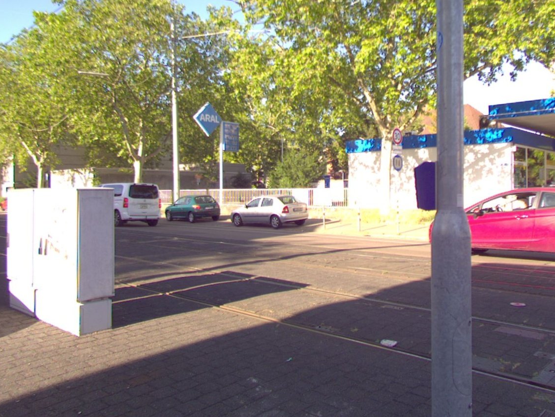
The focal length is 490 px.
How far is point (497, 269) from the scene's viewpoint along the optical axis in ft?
26.9

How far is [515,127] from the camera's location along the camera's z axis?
71.6 feet

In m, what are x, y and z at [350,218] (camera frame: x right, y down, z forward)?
(3.36, 0.47, 22.33)

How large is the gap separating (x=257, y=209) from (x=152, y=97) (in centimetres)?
1511

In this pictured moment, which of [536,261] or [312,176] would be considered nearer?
[536,261]

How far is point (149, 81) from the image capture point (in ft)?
121

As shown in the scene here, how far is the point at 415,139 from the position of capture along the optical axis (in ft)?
82.7

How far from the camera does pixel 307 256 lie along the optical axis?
1015 cm

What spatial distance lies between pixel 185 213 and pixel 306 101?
8602mm

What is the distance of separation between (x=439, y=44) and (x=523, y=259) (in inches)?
363

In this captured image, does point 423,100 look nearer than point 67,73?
Yes

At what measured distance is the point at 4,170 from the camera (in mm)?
56512

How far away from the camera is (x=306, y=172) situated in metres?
31.3

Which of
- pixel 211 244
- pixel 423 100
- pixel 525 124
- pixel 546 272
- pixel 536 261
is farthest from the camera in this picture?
pixel 525 124

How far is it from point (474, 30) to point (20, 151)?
5105 cm

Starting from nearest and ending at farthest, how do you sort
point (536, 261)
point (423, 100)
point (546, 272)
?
point (546, 272)
point (536, 261)
point (423, 100)

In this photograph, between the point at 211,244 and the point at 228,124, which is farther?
the point at 228,124

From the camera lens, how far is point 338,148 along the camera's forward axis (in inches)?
2810

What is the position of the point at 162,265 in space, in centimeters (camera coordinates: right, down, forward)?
(-212, 103, 949)

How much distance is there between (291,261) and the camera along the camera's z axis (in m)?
9.60

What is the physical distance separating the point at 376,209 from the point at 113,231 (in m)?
18.1

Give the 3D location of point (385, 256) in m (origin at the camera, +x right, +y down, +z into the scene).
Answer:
(2.24, 0.97, 10.07)

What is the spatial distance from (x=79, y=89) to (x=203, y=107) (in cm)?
773
